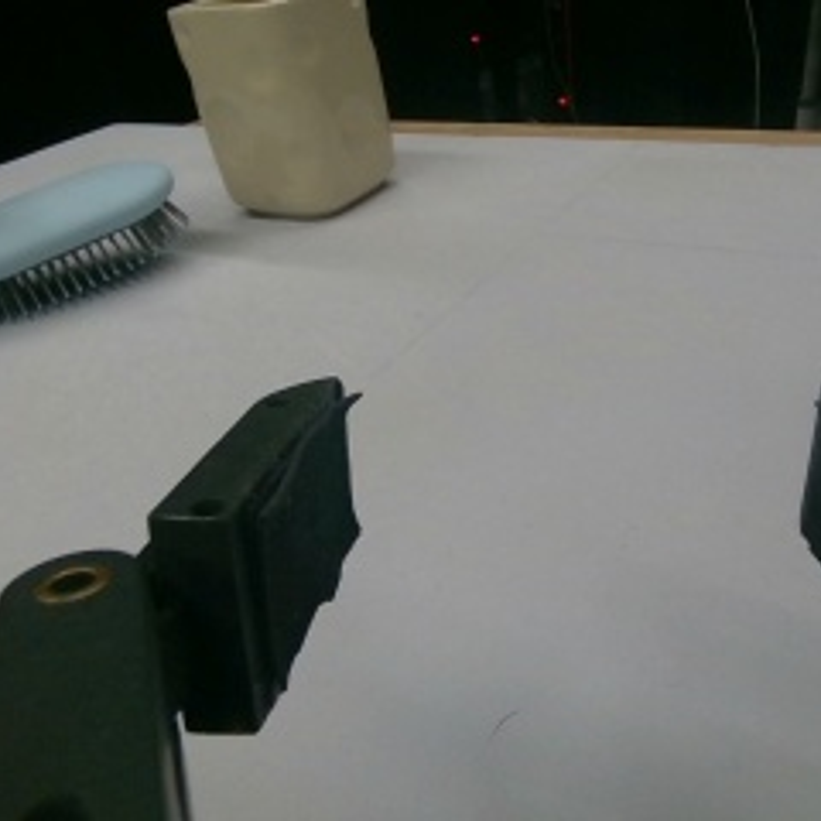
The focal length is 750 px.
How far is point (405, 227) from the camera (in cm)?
38.5
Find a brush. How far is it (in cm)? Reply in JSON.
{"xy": [59, 244], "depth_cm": 33.4}
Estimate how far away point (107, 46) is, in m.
1.323
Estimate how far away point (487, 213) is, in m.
0.387
